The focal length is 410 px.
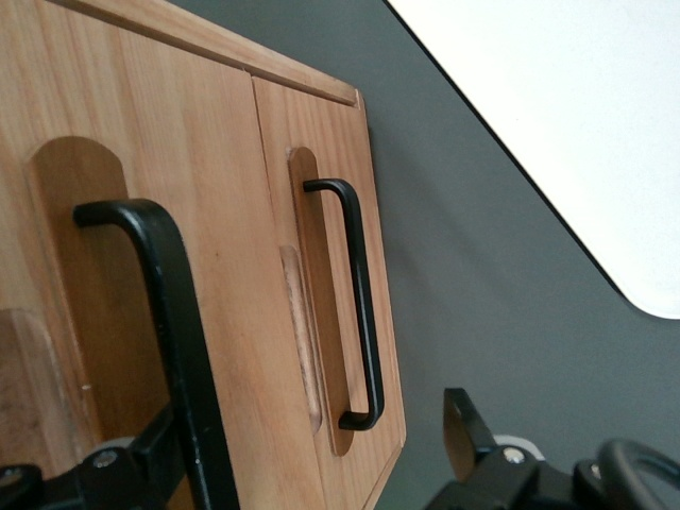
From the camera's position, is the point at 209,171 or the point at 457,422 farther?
the point at 209,171

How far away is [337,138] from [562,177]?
0.17 meters

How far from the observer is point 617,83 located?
0.932ft

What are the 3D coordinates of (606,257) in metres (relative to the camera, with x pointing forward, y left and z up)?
(0.306, -0.197, -0.002)

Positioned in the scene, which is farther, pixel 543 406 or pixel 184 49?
pixel 543 406

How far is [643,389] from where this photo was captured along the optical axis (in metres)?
0.32

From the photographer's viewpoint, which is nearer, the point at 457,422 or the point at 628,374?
the point at 457,422

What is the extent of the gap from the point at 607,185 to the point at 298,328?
246 millimetres

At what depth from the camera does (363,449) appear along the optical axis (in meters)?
0.32

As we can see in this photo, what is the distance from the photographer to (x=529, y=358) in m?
0.35

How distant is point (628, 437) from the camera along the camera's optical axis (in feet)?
1.07

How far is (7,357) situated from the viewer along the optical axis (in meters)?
0.11

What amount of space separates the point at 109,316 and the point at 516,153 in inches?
11.77

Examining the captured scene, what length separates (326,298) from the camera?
0.28 m

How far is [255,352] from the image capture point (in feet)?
0.68

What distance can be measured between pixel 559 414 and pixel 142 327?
34.2cm

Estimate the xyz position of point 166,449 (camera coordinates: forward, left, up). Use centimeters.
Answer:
(11.5, 5.1, -5.5)

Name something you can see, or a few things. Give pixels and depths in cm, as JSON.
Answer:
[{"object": "grey table", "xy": [478, 275], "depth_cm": 35.3}]
